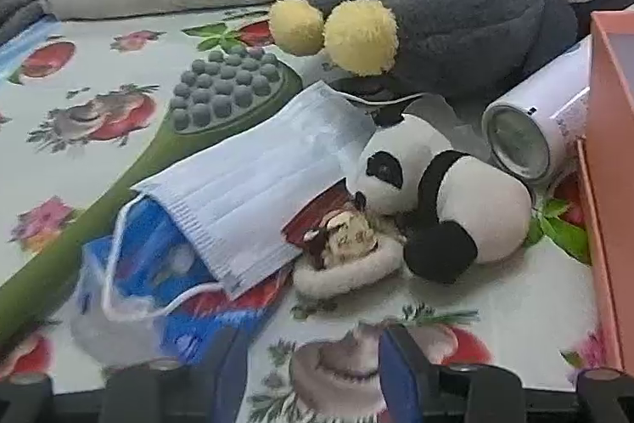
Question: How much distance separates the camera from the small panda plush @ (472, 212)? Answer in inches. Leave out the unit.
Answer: 12.9

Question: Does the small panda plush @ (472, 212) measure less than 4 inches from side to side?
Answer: Yes.

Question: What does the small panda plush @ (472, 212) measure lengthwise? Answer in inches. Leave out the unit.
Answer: 4.0

